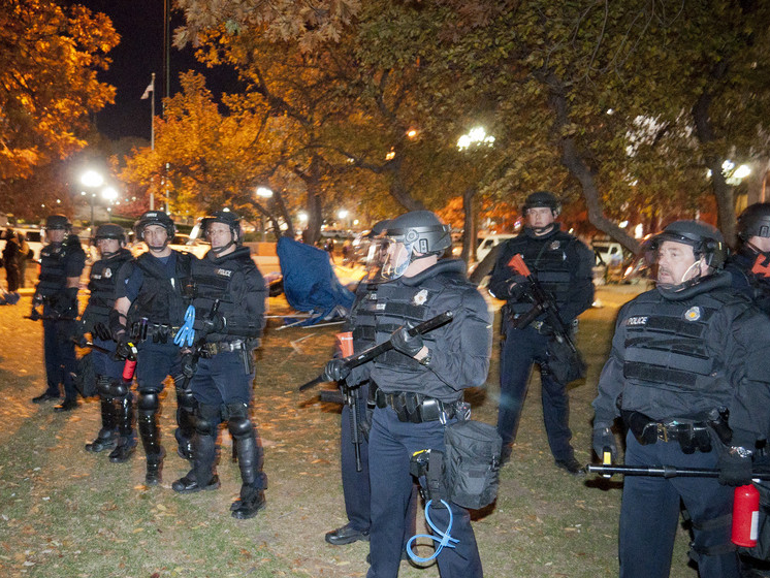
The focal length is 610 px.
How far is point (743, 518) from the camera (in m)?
2.881
